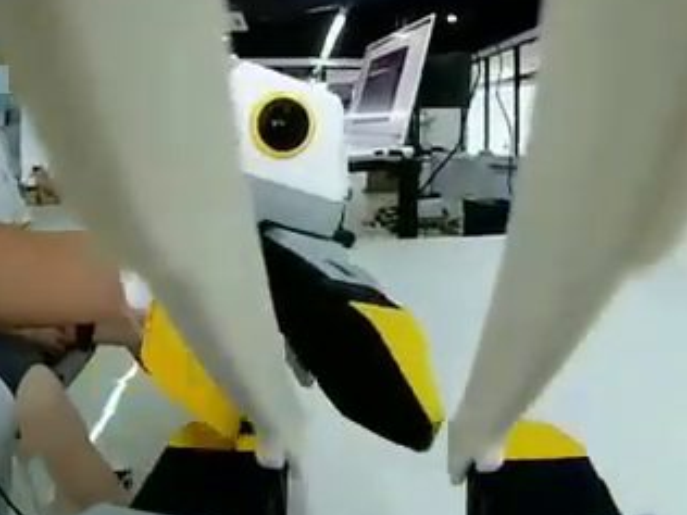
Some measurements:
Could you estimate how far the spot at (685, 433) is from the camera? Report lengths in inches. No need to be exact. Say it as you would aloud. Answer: Seven inches
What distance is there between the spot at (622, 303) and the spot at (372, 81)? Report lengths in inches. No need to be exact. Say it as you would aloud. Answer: Twenty-eight inches
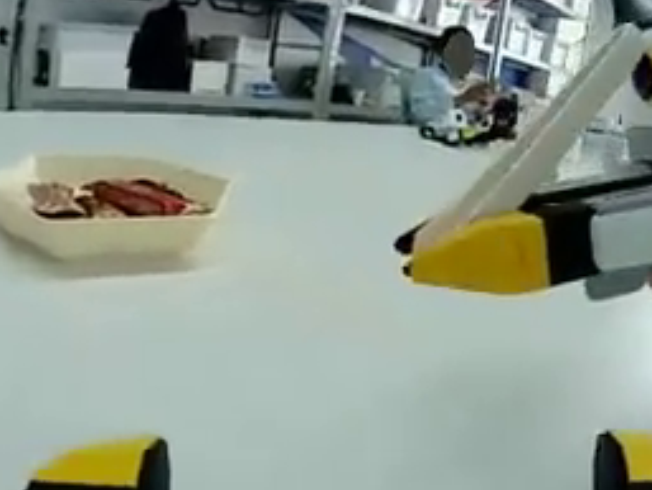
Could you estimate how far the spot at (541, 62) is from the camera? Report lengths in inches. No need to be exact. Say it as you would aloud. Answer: One hundred fifty-two inches
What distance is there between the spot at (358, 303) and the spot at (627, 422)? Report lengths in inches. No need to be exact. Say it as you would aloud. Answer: Seven inches
